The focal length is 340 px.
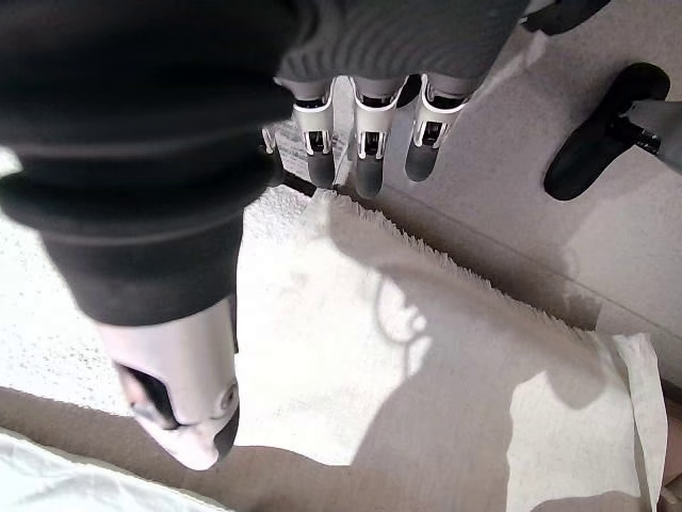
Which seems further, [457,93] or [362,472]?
[362,472]

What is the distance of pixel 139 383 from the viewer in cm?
6.4

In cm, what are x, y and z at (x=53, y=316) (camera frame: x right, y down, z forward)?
(-22.9, 3.6, 28.4)

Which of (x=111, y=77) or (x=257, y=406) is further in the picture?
(x=257, y=406)

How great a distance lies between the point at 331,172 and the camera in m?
0.181

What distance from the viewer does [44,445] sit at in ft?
0.861

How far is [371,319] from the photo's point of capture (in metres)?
0.385

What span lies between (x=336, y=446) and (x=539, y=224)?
1.731ft

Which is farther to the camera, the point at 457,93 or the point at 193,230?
the point at 457,93

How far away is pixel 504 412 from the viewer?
1.346 feet

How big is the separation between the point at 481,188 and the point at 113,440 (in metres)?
0.610

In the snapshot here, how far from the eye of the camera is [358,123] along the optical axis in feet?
0.504

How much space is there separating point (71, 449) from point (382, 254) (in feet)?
1.174

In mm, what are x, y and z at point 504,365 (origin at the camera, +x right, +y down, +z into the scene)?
(224, 115, 427)

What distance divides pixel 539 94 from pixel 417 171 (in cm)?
49.0

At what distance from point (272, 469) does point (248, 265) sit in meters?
0.195

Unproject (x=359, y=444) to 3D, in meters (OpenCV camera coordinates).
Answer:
(0.034, 0.173, 0.345)

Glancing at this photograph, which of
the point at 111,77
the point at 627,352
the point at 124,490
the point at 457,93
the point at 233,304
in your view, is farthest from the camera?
the point at 627,352

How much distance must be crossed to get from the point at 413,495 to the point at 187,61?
0.412m

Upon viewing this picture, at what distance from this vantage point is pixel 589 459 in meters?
0.434

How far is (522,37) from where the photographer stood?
48.4 cm

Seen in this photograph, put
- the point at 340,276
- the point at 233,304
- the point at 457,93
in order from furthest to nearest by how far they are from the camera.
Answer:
the point at 340,276, the point at 457,93, the point at 233,304

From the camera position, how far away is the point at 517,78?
0.507 metres
